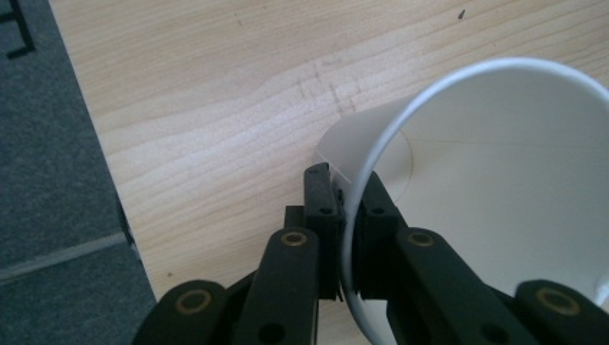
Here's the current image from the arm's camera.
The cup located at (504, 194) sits fifteen centimetres from the camera.
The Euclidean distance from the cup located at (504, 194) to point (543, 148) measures three centimetres.
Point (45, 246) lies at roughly eighty-six centimetres from the camera.
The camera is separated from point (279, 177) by twenty centimetres.
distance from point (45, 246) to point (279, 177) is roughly ninety-nine centimetres
